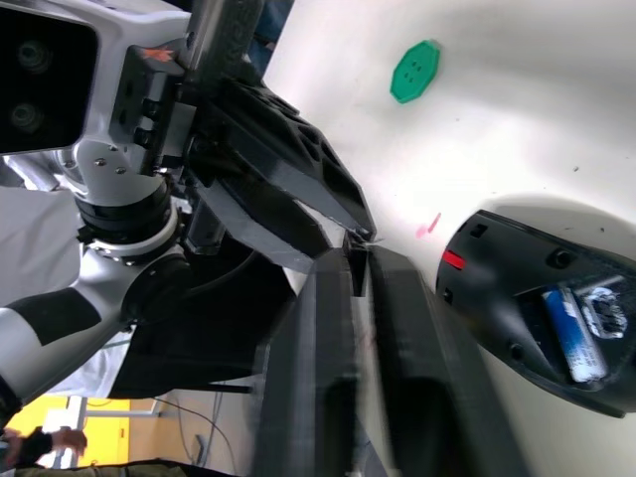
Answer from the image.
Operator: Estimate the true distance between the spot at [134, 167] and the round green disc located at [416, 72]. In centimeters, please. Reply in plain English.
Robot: Straight-line distance, the spot at [134, 167] to the round green disc located at [416, 72]: 23.6cm.
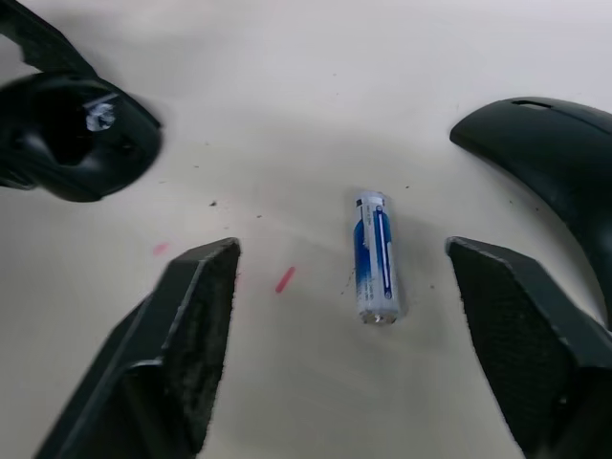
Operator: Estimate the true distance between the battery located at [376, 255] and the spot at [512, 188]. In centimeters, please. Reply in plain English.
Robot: Straight-line distance, the battery located at [376, 255] to the spot at [512, 188]: 7.0cm.
